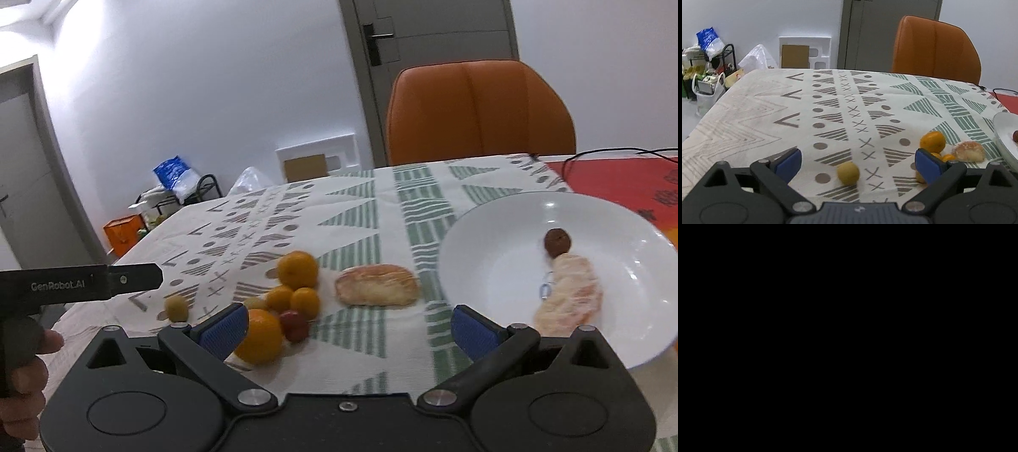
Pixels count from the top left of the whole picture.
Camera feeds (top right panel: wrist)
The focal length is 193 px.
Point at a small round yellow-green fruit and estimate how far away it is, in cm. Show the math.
Location: (848, 173)
Edges: (837, 177), (859, 170)
Apparent size = √((859 − 837)² + (177 − 170)²) = 23 px
Physical size ≈ 2.6 cm
Depth = focal length × physical size ÷ apparent size = 193 × 2.6 ÷ 23 = 21.8 cm
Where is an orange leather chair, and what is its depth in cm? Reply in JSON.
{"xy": [936, 50], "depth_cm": 77.1}
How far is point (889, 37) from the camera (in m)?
1.62
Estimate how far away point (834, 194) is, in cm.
19.7
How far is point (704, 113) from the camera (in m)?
1.25
